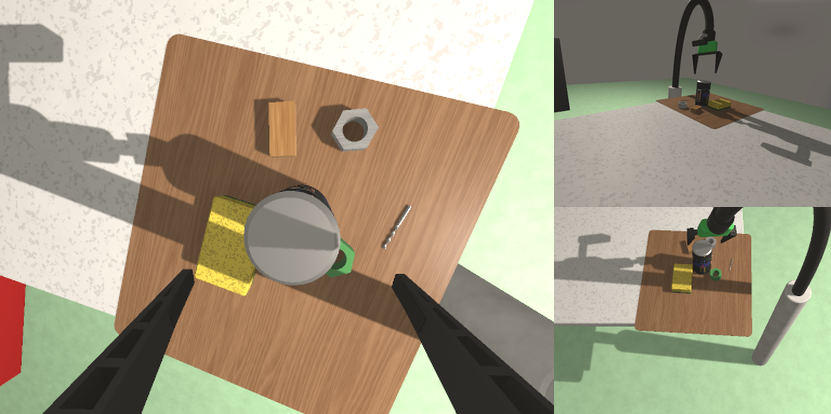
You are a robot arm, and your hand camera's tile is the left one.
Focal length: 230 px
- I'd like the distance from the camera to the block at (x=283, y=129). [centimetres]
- about 24.7 centimetres
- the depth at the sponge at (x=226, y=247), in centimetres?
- about 26.3 centimetres
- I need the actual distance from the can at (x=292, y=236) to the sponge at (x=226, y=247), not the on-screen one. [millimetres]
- about 131 millimetres
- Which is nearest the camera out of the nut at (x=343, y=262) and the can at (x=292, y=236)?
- the can
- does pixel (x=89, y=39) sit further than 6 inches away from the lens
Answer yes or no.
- yes
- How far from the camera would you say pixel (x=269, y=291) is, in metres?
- about 0.293 metres
